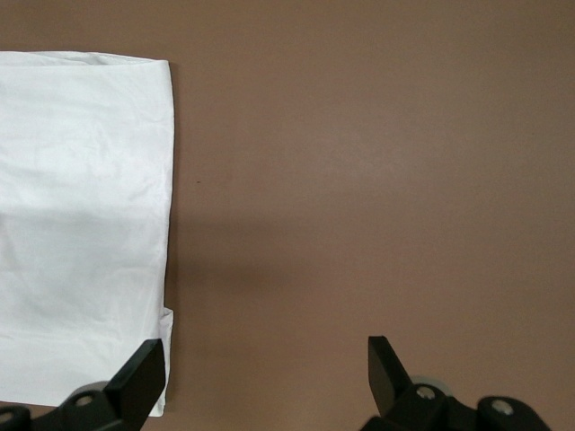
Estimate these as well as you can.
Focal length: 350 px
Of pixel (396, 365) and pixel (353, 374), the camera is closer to pixel (396, 365).
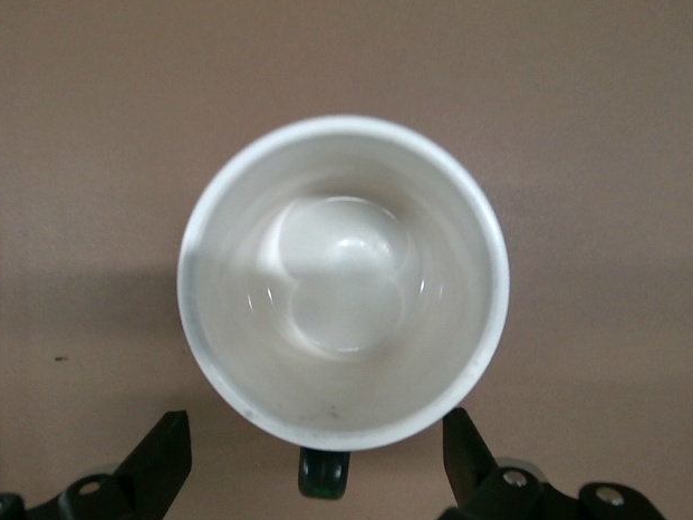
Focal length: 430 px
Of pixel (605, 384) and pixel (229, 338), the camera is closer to pixel (229, 338).
